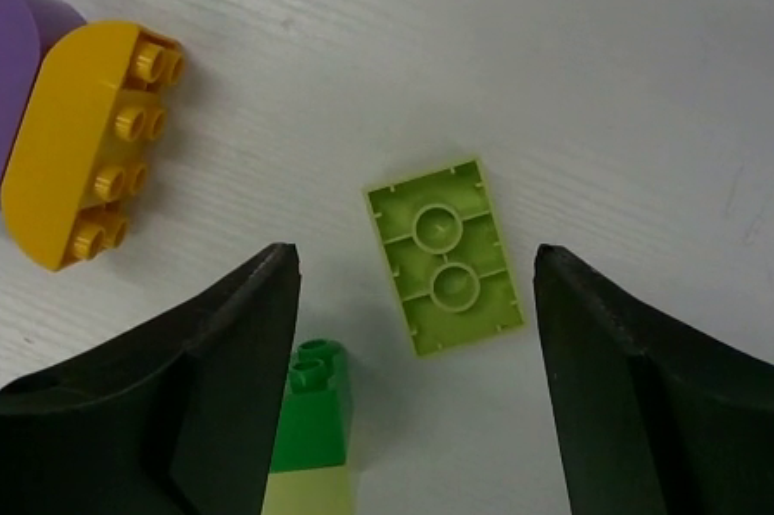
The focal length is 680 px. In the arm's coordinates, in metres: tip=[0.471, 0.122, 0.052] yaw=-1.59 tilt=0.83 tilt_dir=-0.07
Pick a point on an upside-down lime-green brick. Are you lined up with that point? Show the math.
Upside-down lime-green brick: at (446, 263)
Going straight down, the gripper lands at: (409, 240)
Gap right in the image ≈ 0.009 m
Gap up in the image ≈ -0.006 m
Image right, in the arm's axes = (cos(yaw), sin(yaw)) = (cos(-1.59), sin(-1.59)) = (-0.019, -1.000)
Image up, in the arm's axes = (-sin(yaw), cos(yaw)) = (1.000, -0.019)
Move = gap right * image right + gap up * image up = 0.009 * (-0.019, -1.000) + (-0.006) * (1.000, -0.019) = (-0.006, -0.009) m
New position = tip + move = (0.471, 0.122) + (-0.006, -0.009) = (0.465, 0.113) m
Distance to move = sqrt((-0.006)^2 + (-0.009)^2) = 0.011 m
Lined up (within 0.02 m)? 0.011 < 0.02, so yes
